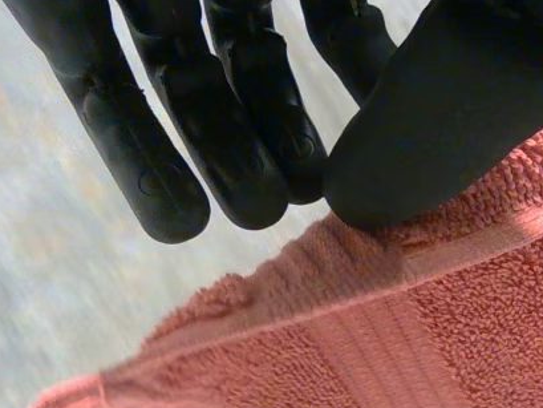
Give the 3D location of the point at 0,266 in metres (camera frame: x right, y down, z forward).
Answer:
(-0.332, 0.078, 0.663)

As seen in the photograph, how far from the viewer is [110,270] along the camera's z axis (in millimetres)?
673

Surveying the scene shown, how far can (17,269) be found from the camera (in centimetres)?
66.4

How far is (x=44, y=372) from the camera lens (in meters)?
0.655

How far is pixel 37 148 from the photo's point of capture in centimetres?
68.0

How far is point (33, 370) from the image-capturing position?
654mm

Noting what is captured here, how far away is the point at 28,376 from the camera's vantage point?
25.68 inches

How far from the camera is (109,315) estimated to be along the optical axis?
2.189ft

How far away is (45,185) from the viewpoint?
0.676 m

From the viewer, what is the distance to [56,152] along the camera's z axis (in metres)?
0.681
